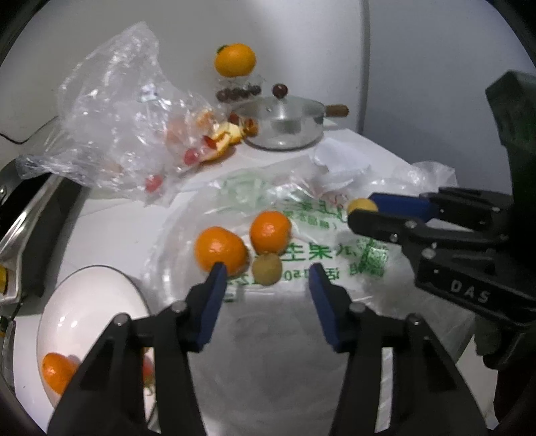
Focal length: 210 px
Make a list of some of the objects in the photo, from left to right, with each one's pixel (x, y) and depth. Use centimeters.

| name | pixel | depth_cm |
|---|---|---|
| orange fruit | [215, 244] | 15.2 |
| clear plastic bag | [231, 92] | 41.6 |
| orange fruit | [235, 60] | 34.9 |
| clear plastic bag | [268, 367] | 11.6 |
| orange fruit | [270, 232] | 16.8 |
| silver pot with lid | [280, 121] | 29.8 |

